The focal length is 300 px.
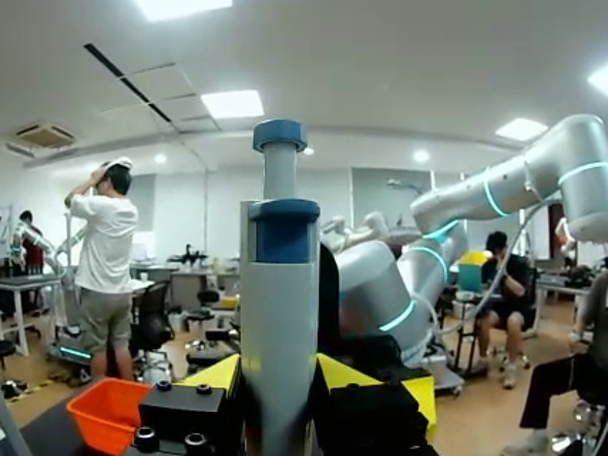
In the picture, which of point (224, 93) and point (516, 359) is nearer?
point (516, 359)

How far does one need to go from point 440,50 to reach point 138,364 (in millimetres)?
3735

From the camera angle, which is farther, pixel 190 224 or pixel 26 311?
pixel 190 224

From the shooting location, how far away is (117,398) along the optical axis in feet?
1.494

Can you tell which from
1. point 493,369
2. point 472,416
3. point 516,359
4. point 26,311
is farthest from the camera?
point 26,311

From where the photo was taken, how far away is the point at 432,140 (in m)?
3.886

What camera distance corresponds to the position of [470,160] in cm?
460.0

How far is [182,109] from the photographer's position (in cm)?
302.7

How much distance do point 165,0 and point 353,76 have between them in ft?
5.850

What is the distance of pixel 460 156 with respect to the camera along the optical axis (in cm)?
441.5

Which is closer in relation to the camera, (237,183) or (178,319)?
(178,319)

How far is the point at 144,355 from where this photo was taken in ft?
7.570

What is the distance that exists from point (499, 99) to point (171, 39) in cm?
319.6

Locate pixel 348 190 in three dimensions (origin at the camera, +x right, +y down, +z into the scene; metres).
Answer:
(0.796, -0.676, 5.369)

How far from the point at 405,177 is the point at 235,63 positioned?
4.115 m

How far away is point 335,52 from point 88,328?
8.857 feet

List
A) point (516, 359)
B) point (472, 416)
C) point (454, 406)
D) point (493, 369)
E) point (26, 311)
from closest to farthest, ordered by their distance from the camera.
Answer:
point (472, 416)
point (454, 406)
point (516, 359)
point (493, 369)
point (26, 311)

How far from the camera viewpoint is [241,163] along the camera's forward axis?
5053 mm

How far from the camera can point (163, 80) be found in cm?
233.7

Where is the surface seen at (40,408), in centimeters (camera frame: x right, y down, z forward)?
(-175.7, 121.2, 116.8)

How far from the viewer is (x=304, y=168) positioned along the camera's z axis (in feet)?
17.479

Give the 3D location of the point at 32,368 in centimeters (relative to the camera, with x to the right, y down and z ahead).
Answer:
(-240.5, 123.7, 164.6)

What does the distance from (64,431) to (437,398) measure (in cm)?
226.2
